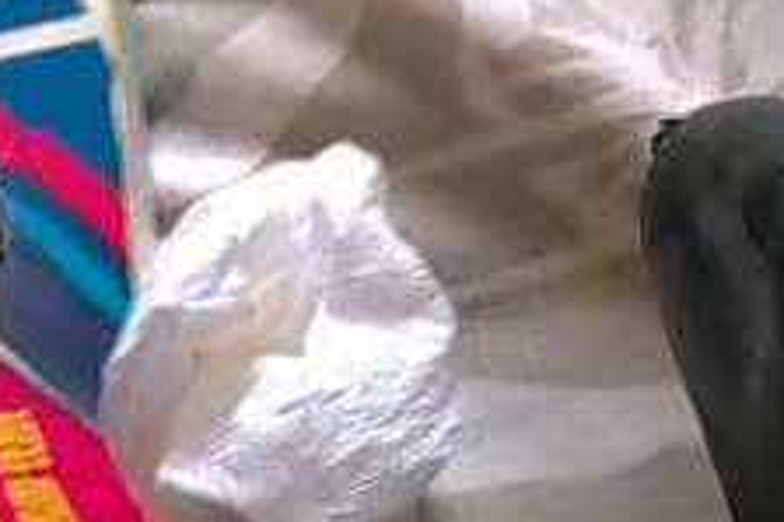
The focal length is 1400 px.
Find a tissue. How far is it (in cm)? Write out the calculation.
Location: (278, 380)
Opposite edges: (129, 474), (450, 403)
Size in the image = √((450 − 129)² + (474 − 403)²) = 329 px
Actual size ≈ 3.0 cm
Distance from the camera = focal length × actual size / size in the image = 1400 × 3.0 / 329 = 12.8 cm
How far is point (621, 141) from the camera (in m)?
0.15
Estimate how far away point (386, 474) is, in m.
0.13
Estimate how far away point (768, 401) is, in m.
0.09
